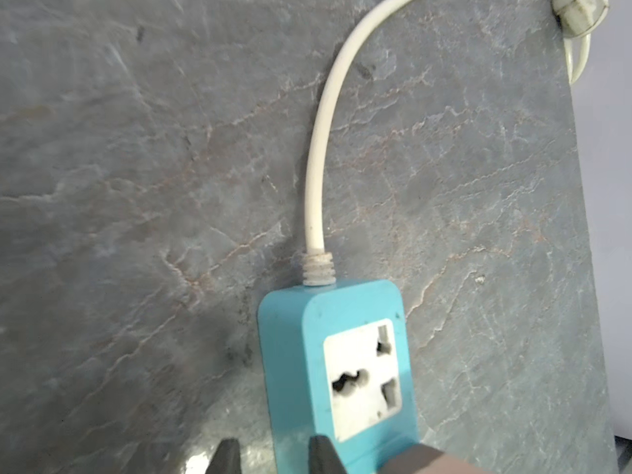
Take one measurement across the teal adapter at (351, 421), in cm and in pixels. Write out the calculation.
True size ≈ 5.6 cm
Endpoints: (272, 431), (416, 414)
Size in pixels = √((416 - 272)² + (431 - 414)²) = 145 px
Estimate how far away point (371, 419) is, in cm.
12.0
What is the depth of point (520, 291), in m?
0.237
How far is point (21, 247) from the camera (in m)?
0.097
